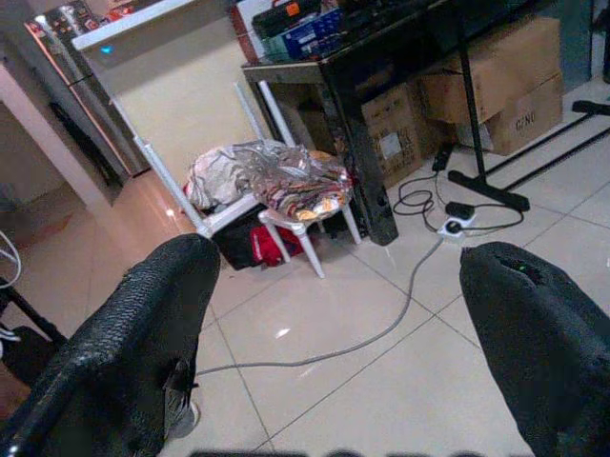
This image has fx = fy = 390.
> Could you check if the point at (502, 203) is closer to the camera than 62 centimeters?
No.
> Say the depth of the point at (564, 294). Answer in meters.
0.071
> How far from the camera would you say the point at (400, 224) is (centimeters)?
142.4
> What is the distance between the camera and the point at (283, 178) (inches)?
45.4
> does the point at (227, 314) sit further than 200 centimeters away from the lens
No.
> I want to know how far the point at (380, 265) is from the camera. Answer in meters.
1.298
